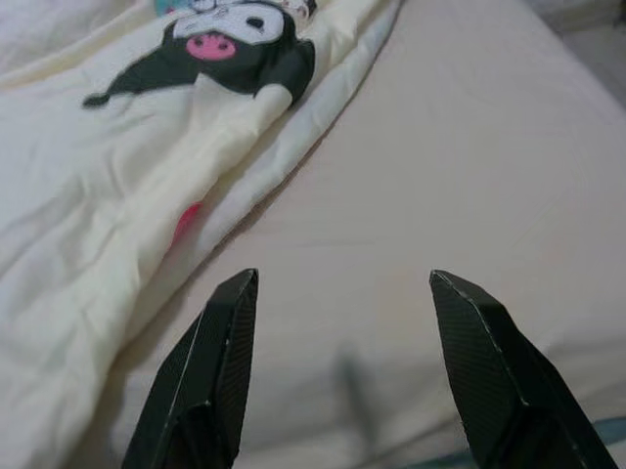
Query: is the spot at pixel <392, 411> more distant from the lens than the spot at pixel <121, 67>
A) Yes B) No
Result: B
Query: is the spot at pixel <98, 184> more distant from the lens than the spot at pixel <390, 54>
A) Yes B) No
Result: B
Query: is the spot at pixel <368, 347> more distant from the lens than the spot at pixel <33, 174>
A) Yes B) No
Result: B
